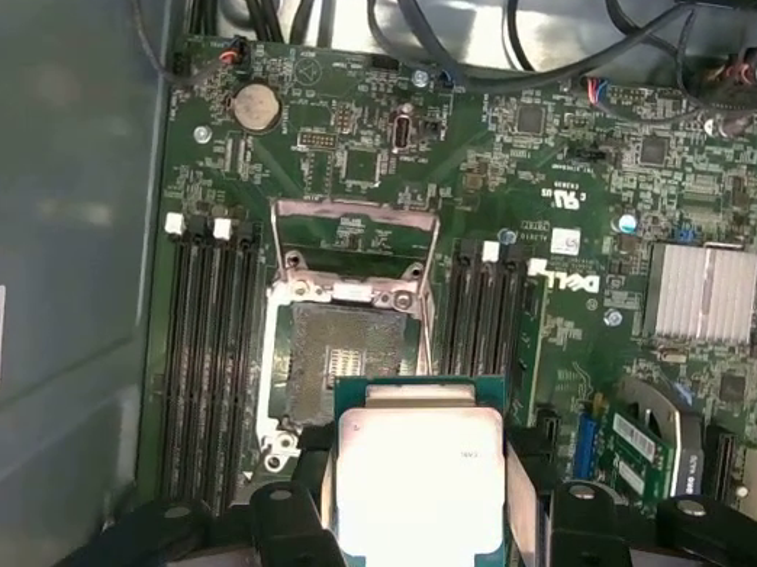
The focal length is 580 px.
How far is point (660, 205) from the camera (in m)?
0.267
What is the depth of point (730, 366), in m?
0.271
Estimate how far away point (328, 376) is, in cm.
26.1
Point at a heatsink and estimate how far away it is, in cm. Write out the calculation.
Location: (701, 286)
Edges: (649, 288), (754, 298)
Apparent size = √((754 − 649)² + (298 − 288)²) = 105 px
Real size ≈ 4.7 cm
Distance = focal length × real size ÷ apparent size = 580 × 4.7 ÷ 105 = 26.0 cm
